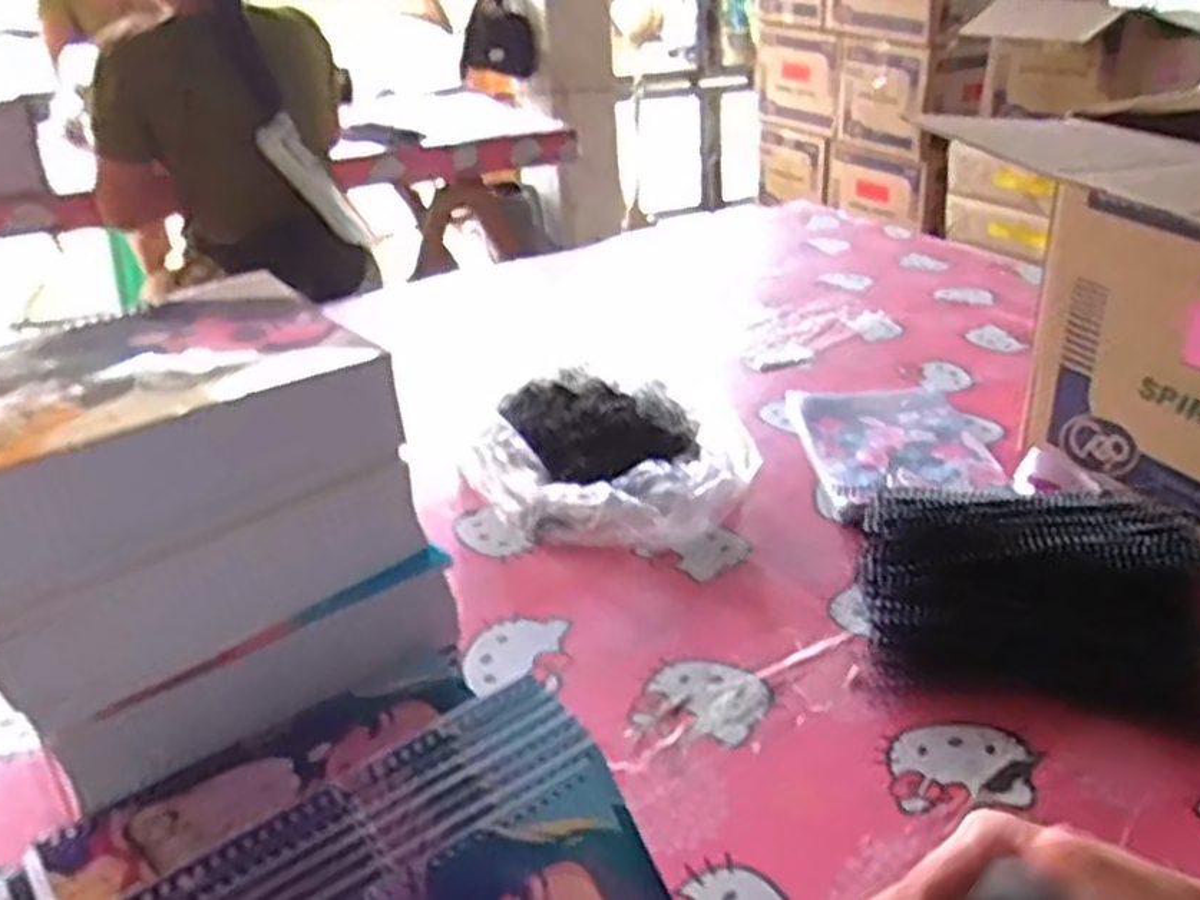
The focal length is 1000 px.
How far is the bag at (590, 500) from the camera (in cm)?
85.1
